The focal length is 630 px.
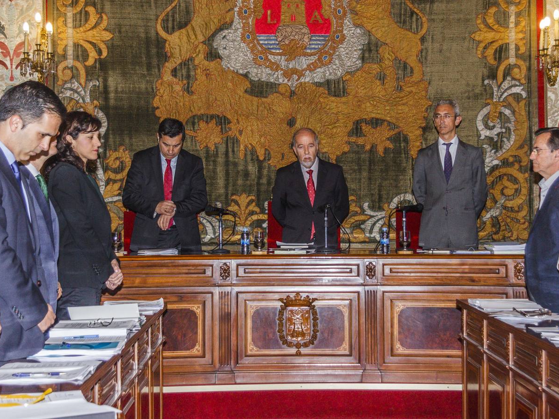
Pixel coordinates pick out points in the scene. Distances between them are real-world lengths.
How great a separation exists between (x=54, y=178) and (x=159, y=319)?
88 cm

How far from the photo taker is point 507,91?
582cm

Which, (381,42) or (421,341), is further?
(381,42)

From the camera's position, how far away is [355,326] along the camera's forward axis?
167 inches

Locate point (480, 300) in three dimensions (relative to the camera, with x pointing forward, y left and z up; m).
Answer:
(3.17, -1.03, -0.46)

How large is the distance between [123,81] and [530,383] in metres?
4.72

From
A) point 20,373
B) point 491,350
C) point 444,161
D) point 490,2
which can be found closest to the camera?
point 20,373

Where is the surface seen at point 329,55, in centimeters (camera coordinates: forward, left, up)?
(597, -48, 147)

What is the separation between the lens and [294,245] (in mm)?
4511

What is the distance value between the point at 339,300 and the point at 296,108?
2324 mm

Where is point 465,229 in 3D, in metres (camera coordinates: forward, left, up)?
(4.85, -1.45, -0.15)

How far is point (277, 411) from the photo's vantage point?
4.11m

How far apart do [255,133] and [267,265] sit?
79.1 inches

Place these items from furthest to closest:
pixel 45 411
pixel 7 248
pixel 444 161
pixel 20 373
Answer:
pixel 444 161
pixel 7 248
pixel 20 373
pixel 45 411

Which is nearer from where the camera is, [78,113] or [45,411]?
[45,411]

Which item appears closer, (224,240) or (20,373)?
(20,373)

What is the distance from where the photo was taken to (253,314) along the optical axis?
426 centimetres

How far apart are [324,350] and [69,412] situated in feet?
9.53

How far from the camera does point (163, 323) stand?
13.8ft

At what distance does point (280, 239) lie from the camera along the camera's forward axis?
17.3ft

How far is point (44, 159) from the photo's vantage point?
10.1 feet

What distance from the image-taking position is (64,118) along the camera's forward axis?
8.45 ft

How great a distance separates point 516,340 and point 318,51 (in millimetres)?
4020
